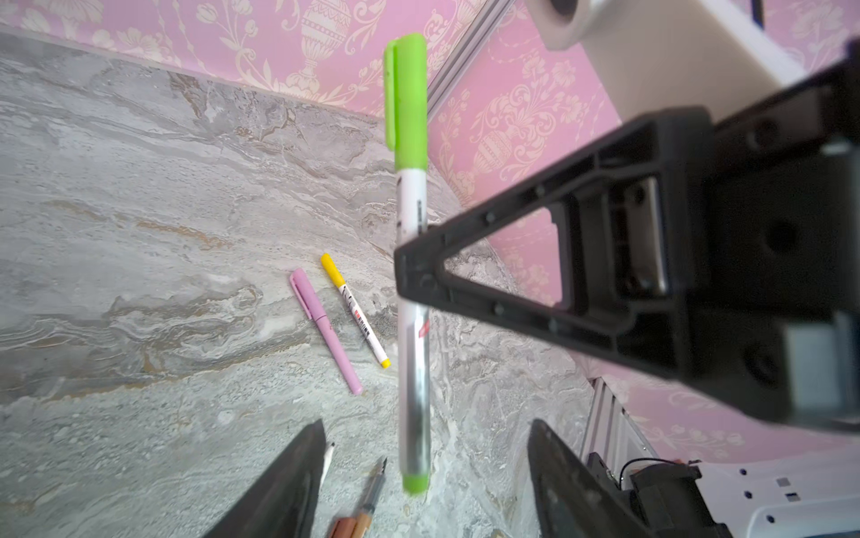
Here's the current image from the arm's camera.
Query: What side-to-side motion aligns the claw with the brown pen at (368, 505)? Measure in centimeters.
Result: left 4.6 centimeters
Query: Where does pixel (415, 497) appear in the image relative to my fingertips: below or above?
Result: below
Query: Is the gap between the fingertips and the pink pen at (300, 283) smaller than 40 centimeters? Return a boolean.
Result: true
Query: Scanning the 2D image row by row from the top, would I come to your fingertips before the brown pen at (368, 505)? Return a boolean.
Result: true
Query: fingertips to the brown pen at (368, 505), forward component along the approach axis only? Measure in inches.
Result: 3.0 inches
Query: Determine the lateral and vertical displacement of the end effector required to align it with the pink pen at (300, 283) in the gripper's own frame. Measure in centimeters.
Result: left 13.0 centimeters / down 7.2 centimeters
